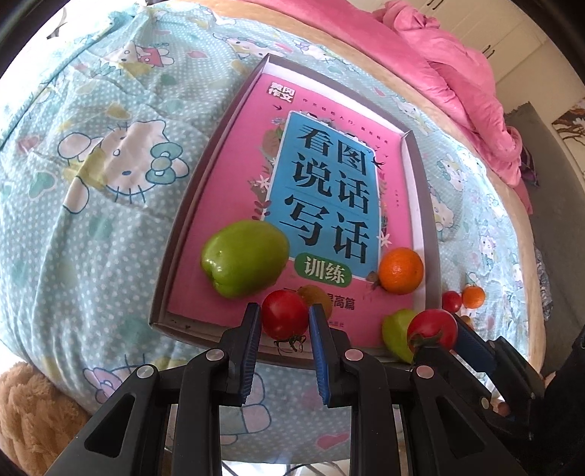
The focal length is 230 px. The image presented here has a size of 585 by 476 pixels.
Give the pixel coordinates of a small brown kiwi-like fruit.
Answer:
(317, 298)

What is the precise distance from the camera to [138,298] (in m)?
0.12

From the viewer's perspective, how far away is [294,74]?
0.24 meters

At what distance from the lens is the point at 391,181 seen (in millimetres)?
256

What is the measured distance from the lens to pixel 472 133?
0.61 m

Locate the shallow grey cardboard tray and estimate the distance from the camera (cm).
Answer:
[186, 214], 13.4 cm

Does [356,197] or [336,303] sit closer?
[336,303]

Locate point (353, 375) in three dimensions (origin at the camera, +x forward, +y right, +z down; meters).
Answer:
(0.070, 0.022, 0.048)

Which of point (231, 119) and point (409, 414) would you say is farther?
point (231, 119)

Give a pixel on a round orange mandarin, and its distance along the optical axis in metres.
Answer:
(401,270), 0.173 metres

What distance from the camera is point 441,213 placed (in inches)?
11.92

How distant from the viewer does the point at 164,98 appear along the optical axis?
0.581 feet

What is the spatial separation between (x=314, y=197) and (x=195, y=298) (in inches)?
4.88

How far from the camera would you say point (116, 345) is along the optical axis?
10.2cm

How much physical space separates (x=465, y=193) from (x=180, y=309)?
1.705ft

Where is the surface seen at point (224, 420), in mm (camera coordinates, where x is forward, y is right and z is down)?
(117, -45, 122)

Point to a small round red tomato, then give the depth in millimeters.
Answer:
(284, 314), 118 millimeters

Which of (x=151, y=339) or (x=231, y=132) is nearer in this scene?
(x=151, y=339)

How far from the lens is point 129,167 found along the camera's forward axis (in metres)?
0.14

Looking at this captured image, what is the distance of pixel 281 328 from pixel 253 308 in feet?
0.07

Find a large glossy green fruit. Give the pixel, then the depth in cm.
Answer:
(245, 258), 12.0 cm
